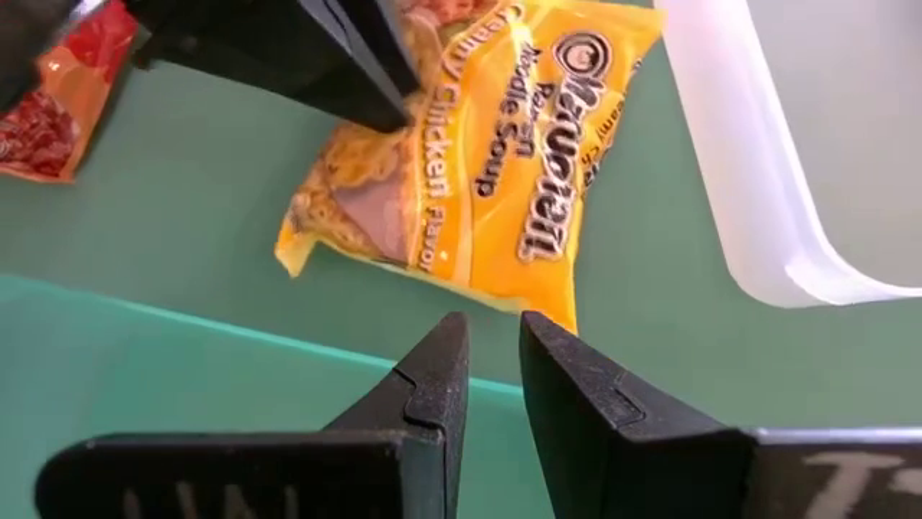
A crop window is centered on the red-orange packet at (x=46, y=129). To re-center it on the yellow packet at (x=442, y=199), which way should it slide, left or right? right
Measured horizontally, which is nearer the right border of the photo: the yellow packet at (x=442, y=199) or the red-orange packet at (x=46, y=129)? the yellow packet
